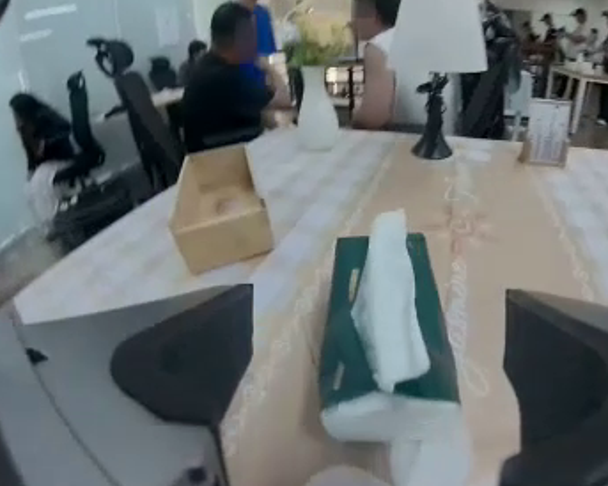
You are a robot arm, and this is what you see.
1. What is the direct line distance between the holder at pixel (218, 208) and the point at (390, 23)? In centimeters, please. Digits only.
86.9
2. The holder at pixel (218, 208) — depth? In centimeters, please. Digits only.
49.0
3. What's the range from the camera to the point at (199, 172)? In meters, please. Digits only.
0.506
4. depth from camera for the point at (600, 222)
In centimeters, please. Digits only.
26.2
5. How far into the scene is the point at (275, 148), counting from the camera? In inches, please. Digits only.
27.5
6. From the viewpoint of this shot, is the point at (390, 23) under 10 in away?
No.
